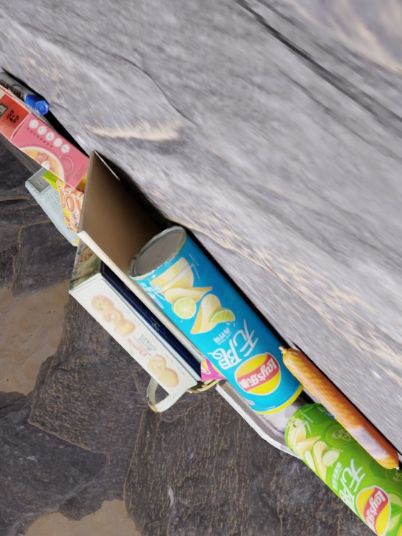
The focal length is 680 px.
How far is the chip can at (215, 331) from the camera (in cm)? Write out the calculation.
Edges: (147, 241), (294, 401)
Physical size across the line of sight ≈ 21.8 cm
Apparent size = sqrt((294 - 147)^2 + (401 - 241)^2) = 217 px
Distance = focal length * physical size / apparent size = 680 * 21.8 / 217 = 68.3 cm
